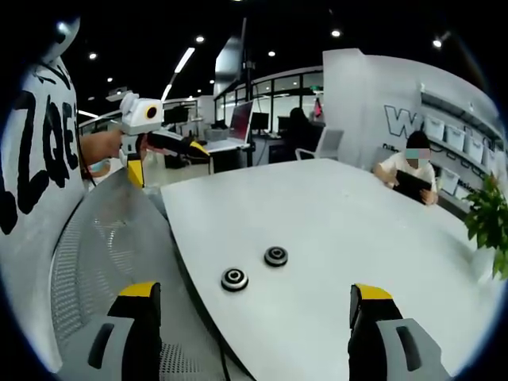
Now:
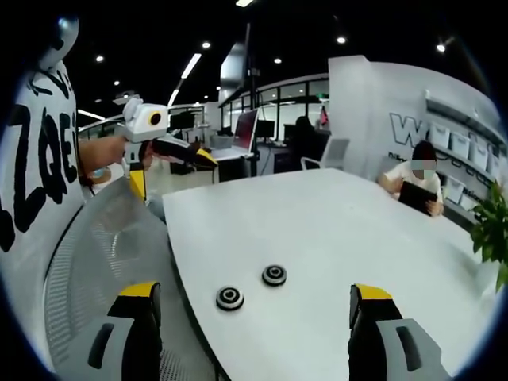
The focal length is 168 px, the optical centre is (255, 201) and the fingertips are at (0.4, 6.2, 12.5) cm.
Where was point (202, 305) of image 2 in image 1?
[207, 287]
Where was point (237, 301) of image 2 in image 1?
[242, 282]
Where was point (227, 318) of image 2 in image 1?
[232, 299]
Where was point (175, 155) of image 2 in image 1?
[169, 147]
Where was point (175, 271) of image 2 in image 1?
[177, 258]
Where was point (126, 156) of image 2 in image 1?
[123, 148]
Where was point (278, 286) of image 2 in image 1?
[279, 267]
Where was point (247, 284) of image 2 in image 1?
[250, 265]
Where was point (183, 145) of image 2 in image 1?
[177, 138]
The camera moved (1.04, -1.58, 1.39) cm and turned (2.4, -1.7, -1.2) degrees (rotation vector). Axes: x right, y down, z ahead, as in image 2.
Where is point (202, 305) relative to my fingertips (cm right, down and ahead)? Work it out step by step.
Match in image 1: (207, 287)
Lens distortion: too large to triangulate
Depth ~ 22.2 cm
Right of the camera ~ -8.6 cm
Down from the camera ~ 16.5 cm
From the fingertips = (right, down, depth) - fingertips = (-8.6, 16.5, 22.2) - (0.4, 6.2, 12.5) = (-9.0, 10.3, 9.7) cm
Would closing now pinch that exact spot? no
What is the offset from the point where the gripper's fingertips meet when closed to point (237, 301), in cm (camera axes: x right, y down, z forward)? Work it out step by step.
Match in image 1: (242, 282)
Lens distortion: too large to triangulate
Depth ~ 21.8 cm
Right of the camera ~ -2.7 cm
Down from the camera ~ 14.9 cm
From the fingertips = (right, down, depth) - fingertips = (-2.7, 14.9, 21.8) - (0.4, 6.2, 12.5) = (-3.1, 8.7, 9.3) cm
Would closing now pinch that exact spot? no
